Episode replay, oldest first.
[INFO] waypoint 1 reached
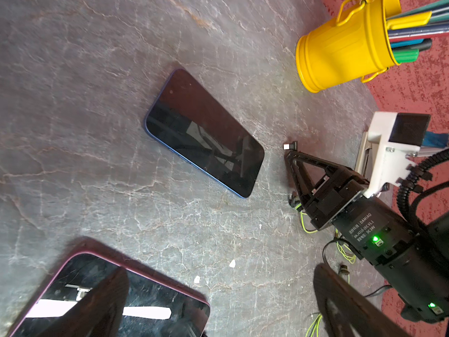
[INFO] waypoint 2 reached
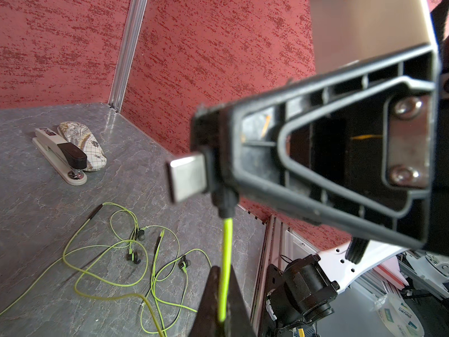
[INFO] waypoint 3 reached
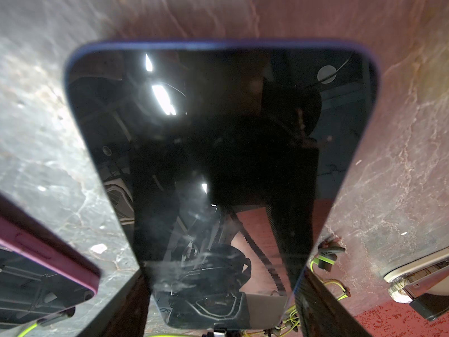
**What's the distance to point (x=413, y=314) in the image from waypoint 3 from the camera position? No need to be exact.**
53 centimeters

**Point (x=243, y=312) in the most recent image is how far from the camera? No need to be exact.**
11 centimeters

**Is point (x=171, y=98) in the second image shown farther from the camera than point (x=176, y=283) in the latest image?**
yep

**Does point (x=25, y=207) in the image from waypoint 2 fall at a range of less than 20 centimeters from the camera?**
nope

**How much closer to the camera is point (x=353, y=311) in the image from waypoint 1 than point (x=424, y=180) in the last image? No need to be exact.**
8 centimeters

